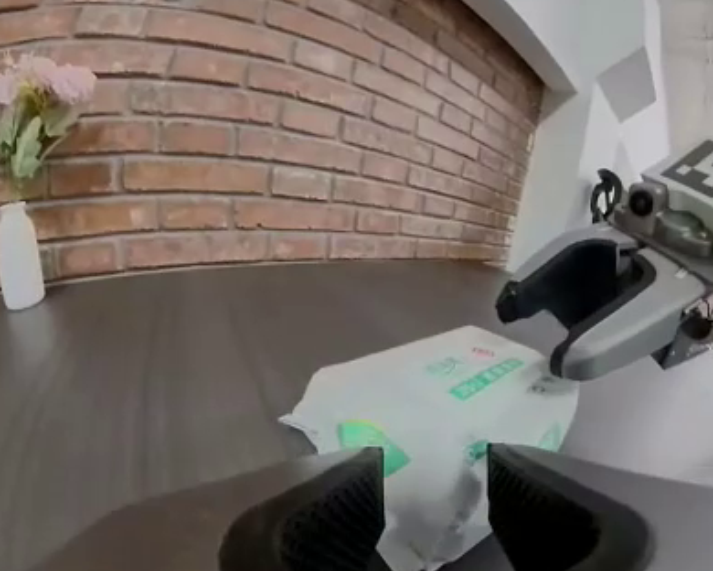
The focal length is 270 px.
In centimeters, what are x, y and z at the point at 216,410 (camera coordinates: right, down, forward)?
(-10.1, 8.4, 18.2)

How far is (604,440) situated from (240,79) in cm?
67.3

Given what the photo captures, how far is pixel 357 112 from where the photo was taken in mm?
529

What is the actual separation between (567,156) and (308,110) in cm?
83.1

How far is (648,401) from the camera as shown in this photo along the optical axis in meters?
0.173

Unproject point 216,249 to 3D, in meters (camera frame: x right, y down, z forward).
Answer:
(-0.249, -0.064, 0.492)

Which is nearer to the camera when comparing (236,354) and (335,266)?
(236,354)

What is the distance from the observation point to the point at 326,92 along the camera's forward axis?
19.17 inches

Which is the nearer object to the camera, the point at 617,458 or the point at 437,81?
the point at 617,458

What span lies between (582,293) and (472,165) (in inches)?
26.96

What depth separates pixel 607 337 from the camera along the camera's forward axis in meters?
0.087

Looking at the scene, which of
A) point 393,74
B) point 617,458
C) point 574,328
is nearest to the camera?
point 574,328

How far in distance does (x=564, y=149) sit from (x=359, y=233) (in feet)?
2.554

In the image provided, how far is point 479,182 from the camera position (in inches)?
29.74

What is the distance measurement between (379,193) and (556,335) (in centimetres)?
46.9

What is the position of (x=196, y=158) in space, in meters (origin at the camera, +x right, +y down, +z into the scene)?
(-0.268, -0.205, 0.430)

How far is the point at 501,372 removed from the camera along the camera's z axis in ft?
0.491

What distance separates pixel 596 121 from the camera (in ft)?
2.174

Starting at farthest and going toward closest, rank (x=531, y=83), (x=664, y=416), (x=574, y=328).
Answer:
(x=531, y=83) > (x=664, y=416) > (x=574, y=328)

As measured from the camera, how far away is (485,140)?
71.2cm

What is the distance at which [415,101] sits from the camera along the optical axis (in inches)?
22.60

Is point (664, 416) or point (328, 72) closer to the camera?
point (664, 416)

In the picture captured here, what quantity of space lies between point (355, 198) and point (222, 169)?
264 mm
